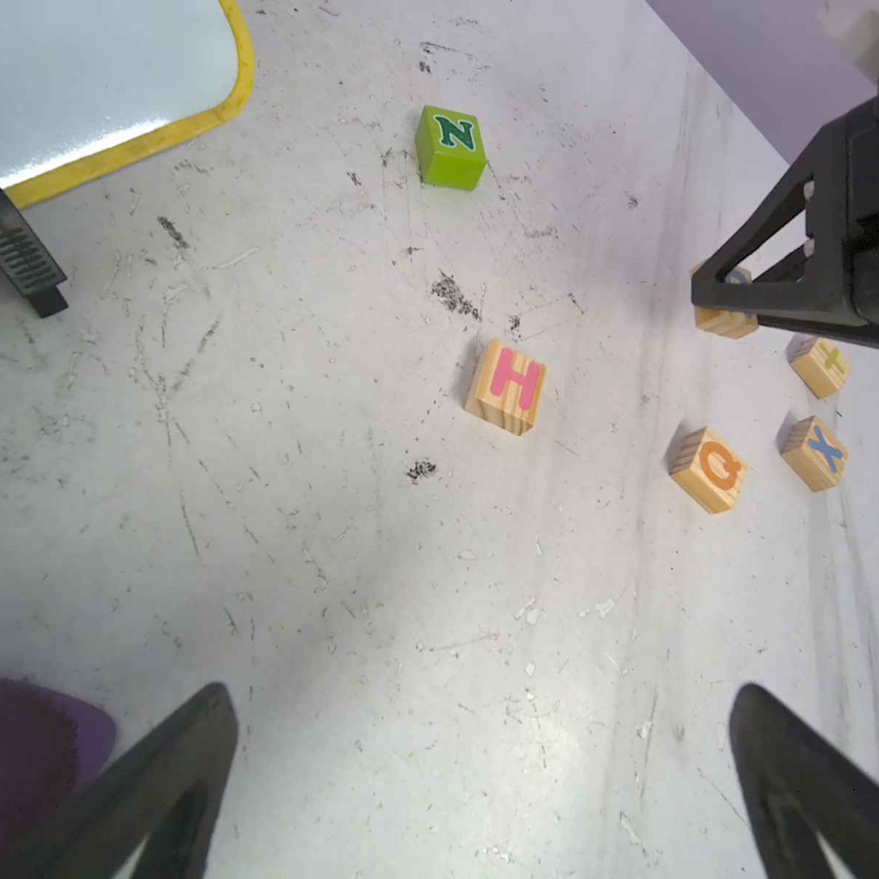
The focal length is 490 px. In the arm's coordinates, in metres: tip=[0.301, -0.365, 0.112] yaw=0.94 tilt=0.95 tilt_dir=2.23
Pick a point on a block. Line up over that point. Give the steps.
Block: pixel (450, 132)
Spot straight below the gripper: (393, 695)
Offset right in the picture: about 0.002 m
Offset up in the picture: about 0.236 m
Picture right, in the arm's axes = (cos(yaw), sin(yaw)) = (cos(0.94), sin(0.94)) = (0.590, 0.808)
Picture up, in the arm's axes = (-sin(yaw), cos(yaw)) = (-0.808, 0.590)
Move = offset right * picture right + offset up * picture up = 0.002 * (0.590, 0.808) + 0.236 * (-0.808, 0.590) = (-0.190, 0.141) m
New position = tip + move = (0.301, -0.365) + (-0.190, 0.141) = (0.111, -0.224) m
Length of the move = sqrt((-0.190)^2 + 0.141^2) = 0.237 m
Lined up before moving (within 0.02 m)? 0.237 >= 0.02, so no
